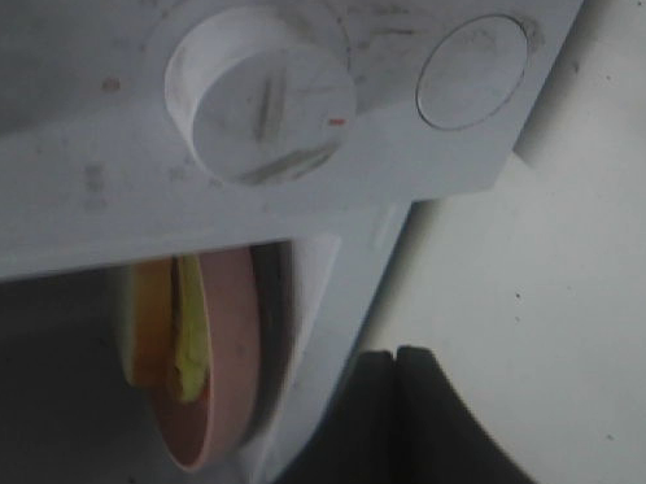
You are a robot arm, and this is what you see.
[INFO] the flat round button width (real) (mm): 35
